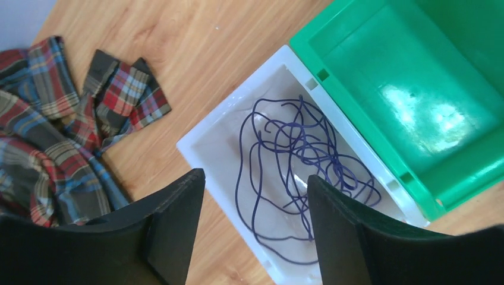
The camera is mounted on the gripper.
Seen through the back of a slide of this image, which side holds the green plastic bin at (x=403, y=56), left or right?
left
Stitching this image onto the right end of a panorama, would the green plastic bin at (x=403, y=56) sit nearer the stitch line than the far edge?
no
